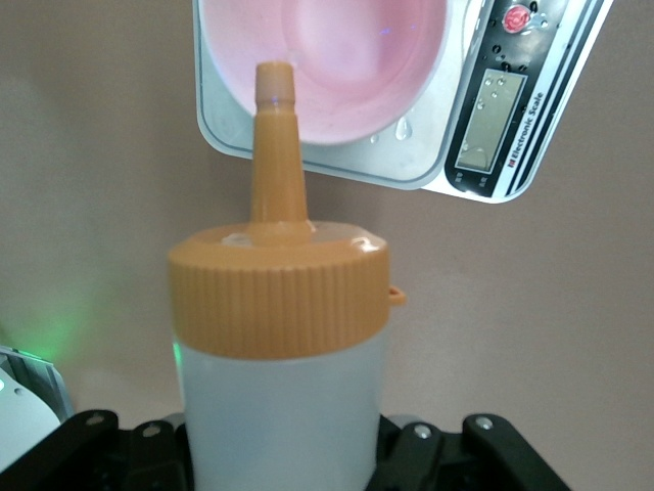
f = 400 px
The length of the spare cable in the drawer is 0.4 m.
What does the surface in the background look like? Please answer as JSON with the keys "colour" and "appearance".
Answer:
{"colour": "brownish beige", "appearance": "plain and smooth"}
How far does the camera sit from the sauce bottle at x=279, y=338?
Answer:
8.6 cm.
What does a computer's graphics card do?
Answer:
It processes and renders the images that are shown on the screen.
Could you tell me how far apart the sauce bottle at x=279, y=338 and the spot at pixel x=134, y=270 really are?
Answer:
32.0 cm.
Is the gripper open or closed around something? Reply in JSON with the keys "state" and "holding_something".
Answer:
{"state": "partly closed", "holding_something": true}
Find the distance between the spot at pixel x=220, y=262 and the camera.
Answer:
8.7 cm.
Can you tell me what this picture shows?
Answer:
A black gripper holds a translucent squeeze bottle with an orange nozzle cap, with a pink bowl on an electronic scale beyond it on a plain beige-brown surface.
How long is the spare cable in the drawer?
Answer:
0.4 m
